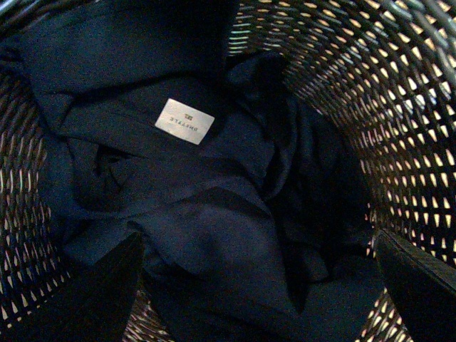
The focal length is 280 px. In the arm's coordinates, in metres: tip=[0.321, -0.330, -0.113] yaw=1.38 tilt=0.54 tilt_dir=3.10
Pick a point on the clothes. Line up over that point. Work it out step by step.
Clothes: at (213, 214)
Going straight down, the gripper lands at: (251, 206)
Error right in the image ~ -0.027 m
Error up in the image ~ -0.006 m
Image right, in the arm's axes = (cos(yaw), sin(yaw)) = (cos(1.38), sin(1.38)) = (0.190, 0.982)
Image up, in the arm's axes = (-sin(yaw), cos(yaw)) = (-0.982, 0.190)
Move = error right * image right + error up * image up = -0.027 * (0.190, 0.982) + (-0.006) * (-0.982, 0.190) = (0.001, -0.028) m
Goal = tip + move = (0.321, -0.330) + (0.001, -0.028) = (0.322, -0.358) m
Distance to move = sqrt(0.001**2 + (-0.028)**2) = 0.028 m
Lined up before the move (within 0.02 m)? 0.028 >= 0.02, so no
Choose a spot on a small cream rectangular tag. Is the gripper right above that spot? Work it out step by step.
Small cream rectangular tag: at (184, 120)
Going straight down, the gripper lands at: (251, 206)
Error right in the image ~ -0.050 m
Error up in the image ~ 0.062 m
Image right, in the arm's axes = (cos(yaw), sin(yaw)) = (cos(1.38), sin(1.38)) = (0.190, 0.982)
Image up, in the arm's axes = (-sin(yaw), cos(yaw)) = (-0.982, 0.190)
Move = error right * image right + error up * image up = -0.050 * (0.190, 0.982) + 0.062 * (-0.982, 0.190) = (-0.070, -0.037) m
Goal = tip + move = (0.321, -0.330) + (-0.070, -0.037) = (0.251, -0.367) m
Distance to move = sqrt((-0.070)**2 + (-0.037)**2) = 0.079 m
Lined up (within 0.02 m)? 0.079 >= 0.02, so no
